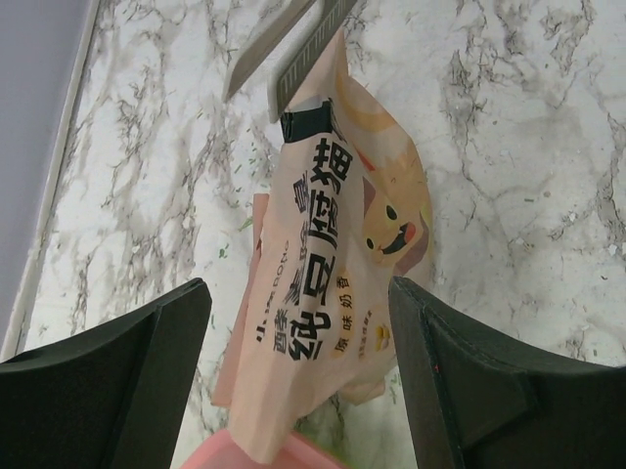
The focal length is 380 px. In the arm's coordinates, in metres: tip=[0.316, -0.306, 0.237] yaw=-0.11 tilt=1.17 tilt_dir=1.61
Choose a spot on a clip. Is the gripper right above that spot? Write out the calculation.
Clip: at (303, 54)
Spot straight below the gripper: (339, 303)
Offset right in the image: about 0.009 m (as if seen from straight overhead; perspective puts the point's pixel left of the landing spot)
Offset up in the image: about 0.095 m
Image right, in the arm's axes = (cos(yaw), sin(yaw)) = (cos(-0.11), sin(-0.11)) = (0.994, -0.110)
Image up, in the arm's axes = (-sin(yaw), cos(yaw)) = (0.110, 0.994)
Move = offset right * image right + offset up * image up = 0.009 * (0.994, -0.110) + 0.095 * (0.110, 0.994) = (0.019, 0.093) m
Goal = tip + move = (0.316, -0.306) + (0.019, 0.093) = (0.335, -0.213) m
Length of the move = sqrt(0.019^2 + 0.093^2) = 0.095 m
Lined up (within 0.02 m)? 0.095 >= 0.02, so no
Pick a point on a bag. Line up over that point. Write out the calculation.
Bag: at (332, 265)
Spot straight below the gripper: (339, 303)
Offset right in the image: about -0.002 m
Offset up in the image: about 0.020 m
Image right, in the arm's axes = (cos(yaw), sin(yaw)) = (cos(-0.11), sin(-0.11)) = (0.994, -0.110)
Image up, in the arm's axes = (-sin(yaw), cos(yaw)) = (0.110, 0.994)
Move = offset right * image right + offset up * image up = -0.002 * (0.994, -0.110) + 0.020 * (0.110, 0.994) = (0.000, 0.020) m
Goal = tip + move = (0.316, -0.306) + (0.000, 0.020) = (0.316, -0.286) m
Length of the move = sqrt(0.000^2 + 0.020^2) = 0.02000 m
Already lined up (within 0.02 m)? 0.02000 >= 0.02, so no
